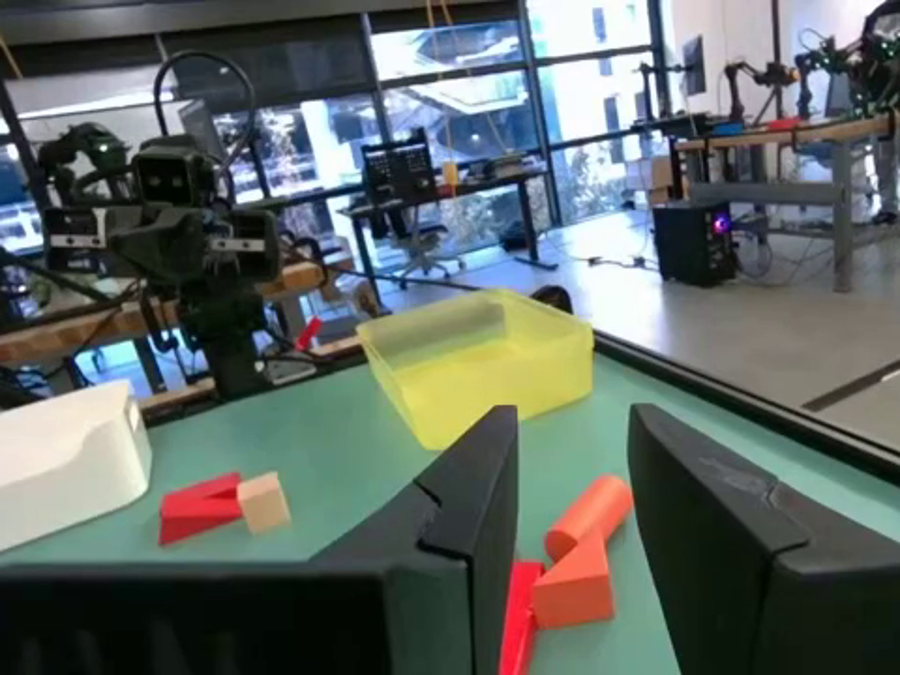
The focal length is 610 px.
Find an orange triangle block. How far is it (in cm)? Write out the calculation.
Location: (572, 591)
Edges: (533, 588), (609, 576)
Size in pixels = √((609 - 533)² + (588 - 576)²) = 77 px
Actual size ≈ 4.0 cm
Depth = focal length × actual size / size in pixels = 610 × 4.0 / 77 = 31.7 cm
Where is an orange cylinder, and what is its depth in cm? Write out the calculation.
Location: (597, 512)
Edges: (571, 504), (606, 538)
Size in pixels = √((606 - 571)² + (538 - 504)²) = 49 px
Actual size ≈ 2.9 cm
Depth = focal length × actual size / size in pixels = 610 × 2.9 / 49 = 36.1 cm
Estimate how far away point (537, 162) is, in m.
4.84
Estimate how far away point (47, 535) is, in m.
0.50
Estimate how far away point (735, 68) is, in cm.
372.2
